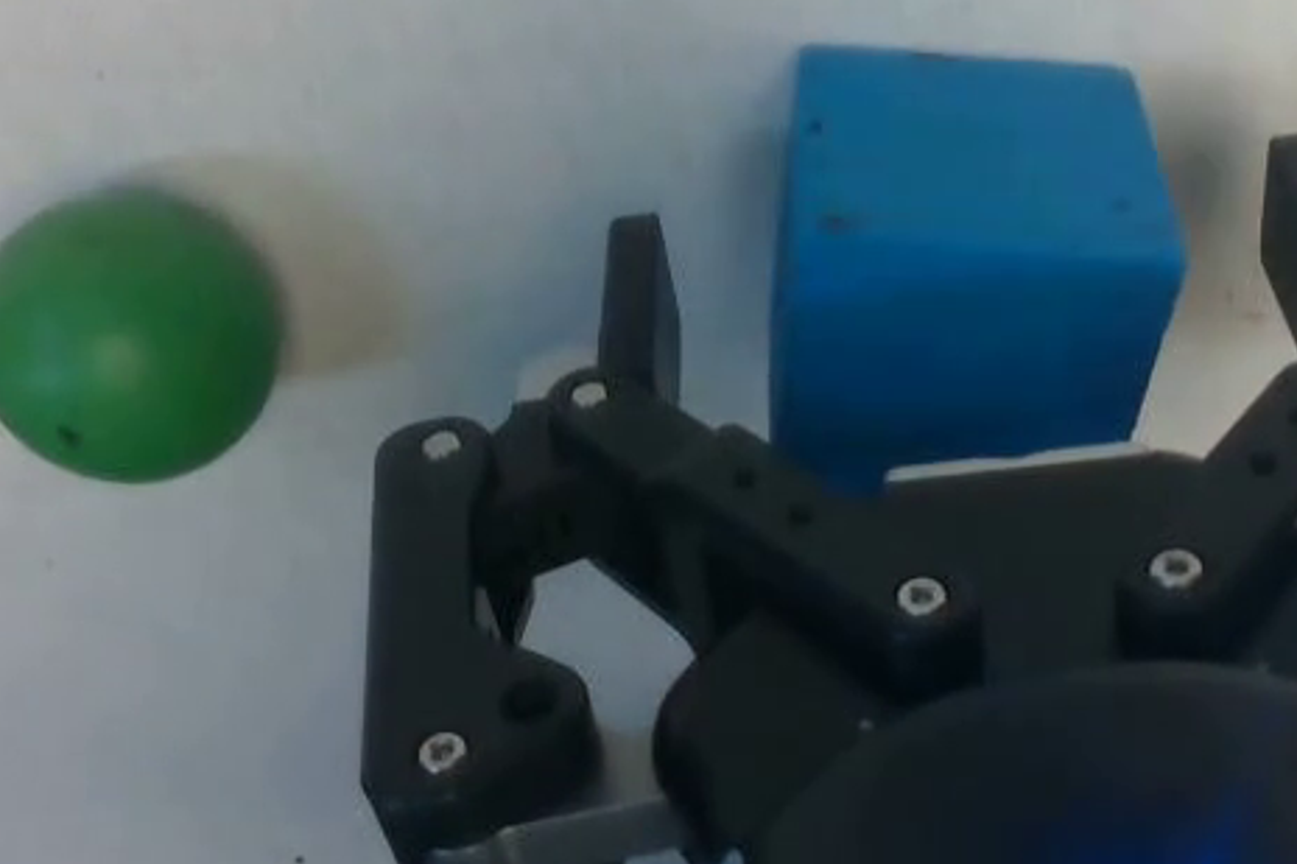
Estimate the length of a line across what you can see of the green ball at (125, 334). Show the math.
True size ≈ 4.5 cm
Opposite edges: (59, 466), (192, 201)
Apparent size = √((192 − 59)² + (466 − 201)²) = 297 px
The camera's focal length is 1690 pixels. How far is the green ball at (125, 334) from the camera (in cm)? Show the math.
Distance = focal length × true size ÷ apparent size = 1690 × 4.5 ÷ 297 = 25.6 cm
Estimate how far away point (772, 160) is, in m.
0.265
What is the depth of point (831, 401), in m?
0.228
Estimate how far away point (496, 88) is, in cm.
25.7
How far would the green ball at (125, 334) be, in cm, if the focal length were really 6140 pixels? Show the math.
Distance = focal length × true size ÷ apparent size = 6140 × 4.5 ÷ 297 = 93.0 cm
